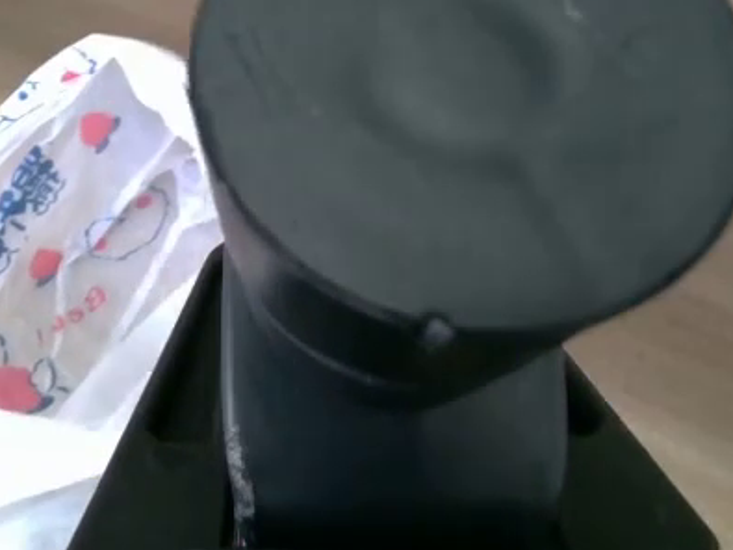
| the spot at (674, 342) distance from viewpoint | 0.389 meters. |
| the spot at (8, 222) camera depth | 0.385 meters. |
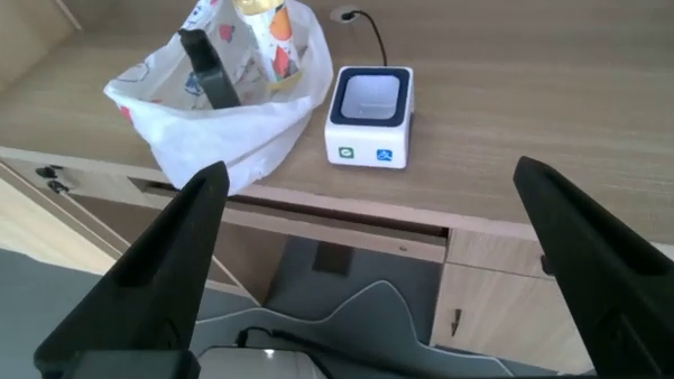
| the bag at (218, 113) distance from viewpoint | 0.438 meters. |
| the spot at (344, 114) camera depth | 0.425 meters. |
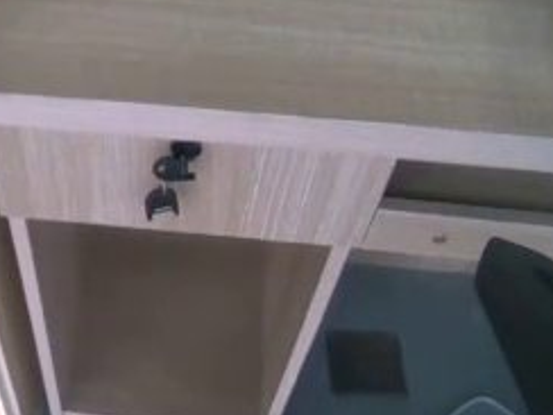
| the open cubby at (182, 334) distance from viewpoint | 1.027 meters. |
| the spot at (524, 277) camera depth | 0.127 meters. |
